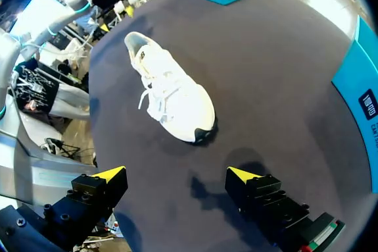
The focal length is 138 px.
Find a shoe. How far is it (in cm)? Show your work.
Position in the image: (171, 89)
Opposite edges: (147, 103), (183, 69)
Apparent size = sqrt((183 - 147)^2 + (103 - 69)^2) = 50 px
True size: about 8.8 cm
Distance = focal length * true size / apparent size = 138 * 8.8 / 50 = 24.3 cm
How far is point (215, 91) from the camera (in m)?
0.271
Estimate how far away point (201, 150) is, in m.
0.250
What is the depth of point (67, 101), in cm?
132.0
